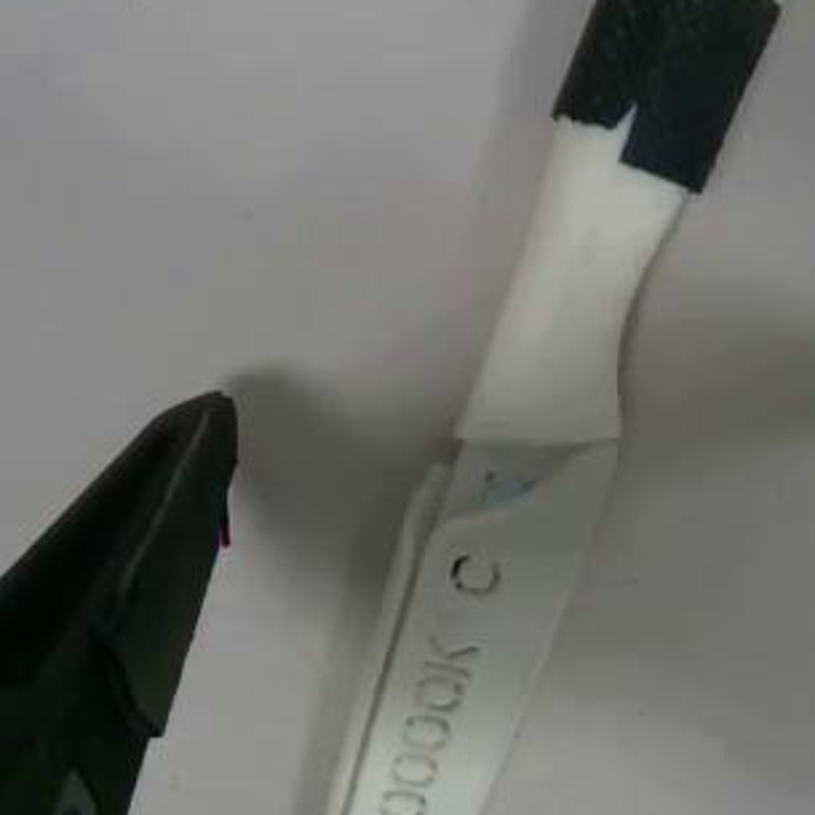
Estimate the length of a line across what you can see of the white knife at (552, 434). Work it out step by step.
True size ≈ 2.4 cm
Endpoints: (469, 404), (612, 456)
Size in the image = √((612 - 469)² + (456 - 404)²) = 152 px
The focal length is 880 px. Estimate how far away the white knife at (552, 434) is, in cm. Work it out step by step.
Depth = focal length × true size / size in the image = 880 × 2.4 / 152 = 13.9 cm
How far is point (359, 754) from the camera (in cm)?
15.4
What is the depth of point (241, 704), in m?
0.15
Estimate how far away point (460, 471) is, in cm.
14.0
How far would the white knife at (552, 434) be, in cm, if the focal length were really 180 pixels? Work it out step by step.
Depth = focal length × true size / size in the image = 180 × 2.4 / 152 = 2.8 cm
